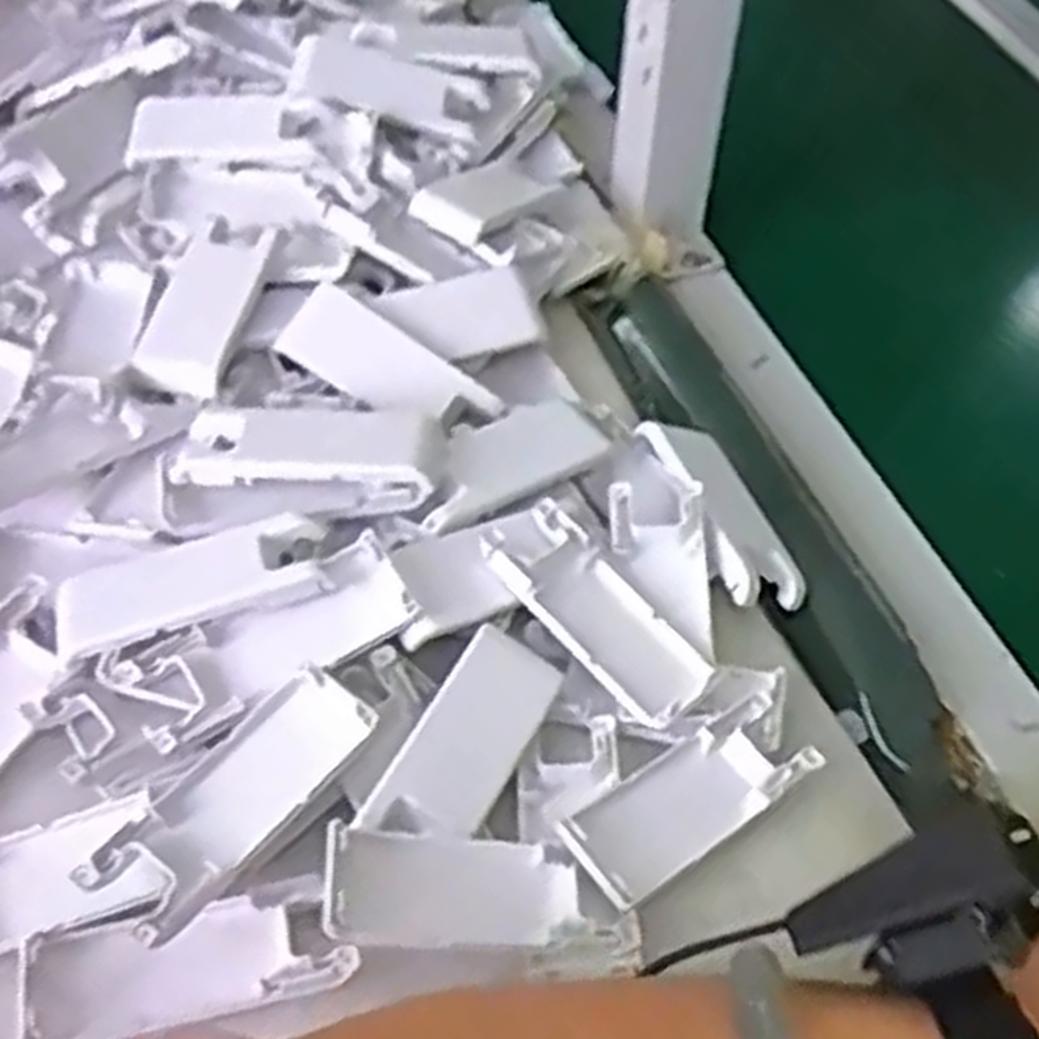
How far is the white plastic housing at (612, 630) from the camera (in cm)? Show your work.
Opposite edges: (502, 518), (687, 714)
True span ≈ 10.6 cm
Span in pixels = √((687 − 502)² + (714 − 518)²) = 270 px
Focal length ≈ 1190 px
Depth = focal length × true span / span in pixels = 1190 × 10.6 / 270 = 46.7 cm
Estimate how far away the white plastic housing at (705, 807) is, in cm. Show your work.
Opposite edges: (611, 902), (814, 749)
True span ≈ 9.1 cm
Span in pixels = √((814 − 611)² + (902 − 749)²) = 254 px
Depth = focal length × true span / span in pixels = 1190 × 9.1 / 254 = 42.6 cm
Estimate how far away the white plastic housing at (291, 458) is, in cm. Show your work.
Opposite edges: (184, 441), (441, 463)
True span ≈ 10.5 cm
Span in pixels = √((441 − 184)² + (463 − 441)²) = 258 px
Depth = focal length × true span / span in pixels = 1190 × 10.5 / 258 = 48.4 cm
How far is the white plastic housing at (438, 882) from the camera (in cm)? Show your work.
Opposite edges: (324, 885), (579, 908)
True span ≈ 8.5 cm
Span in pixels = √((579 − 324)² + (908 − 885)²) = 256 px
Depth = focal length × true span / span in pixels = 1190 × 8.5 / 256 = 39.5 cm
